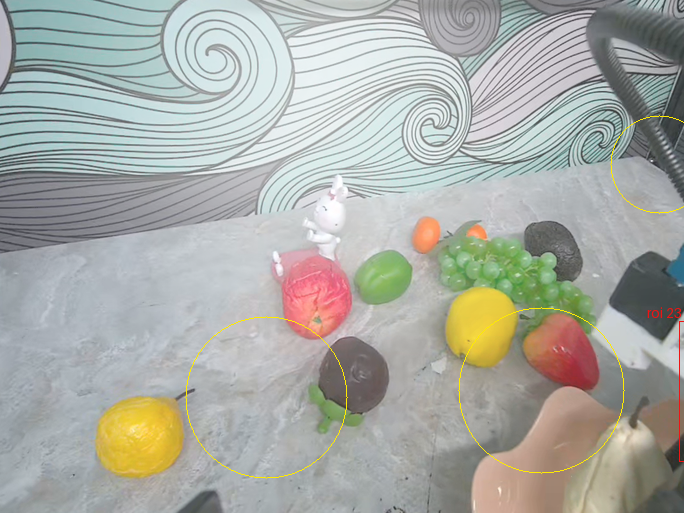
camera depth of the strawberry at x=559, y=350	360 mm
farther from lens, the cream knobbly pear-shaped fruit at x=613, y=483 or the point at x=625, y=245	The point at x=625, y=245
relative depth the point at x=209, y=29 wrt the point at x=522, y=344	115 mm
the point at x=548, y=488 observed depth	284 mm
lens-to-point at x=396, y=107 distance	625 mm
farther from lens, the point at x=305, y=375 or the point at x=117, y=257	The point at x=117, y=257
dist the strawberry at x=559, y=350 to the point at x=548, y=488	118 mm
